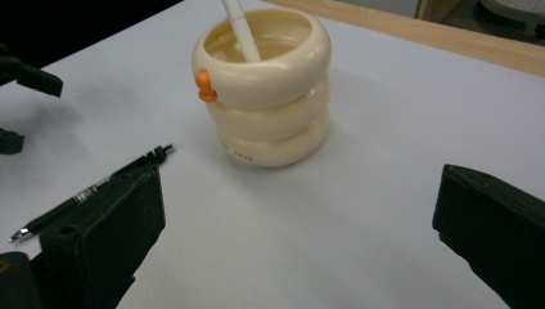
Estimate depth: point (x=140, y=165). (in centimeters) The camera is 25.6 cm from point (x=140, y=165).
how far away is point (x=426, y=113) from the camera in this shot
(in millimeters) About 260 mm.
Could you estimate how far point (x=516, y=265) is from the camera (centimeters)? Close to 6.6 cm.
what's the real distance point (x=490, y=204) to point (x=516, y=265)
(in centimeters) It comes to 1.5 cm.
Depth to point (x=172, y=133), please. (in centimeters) Estimated at 29.0 cm.
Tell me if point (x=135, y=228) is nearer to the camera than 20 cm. yes
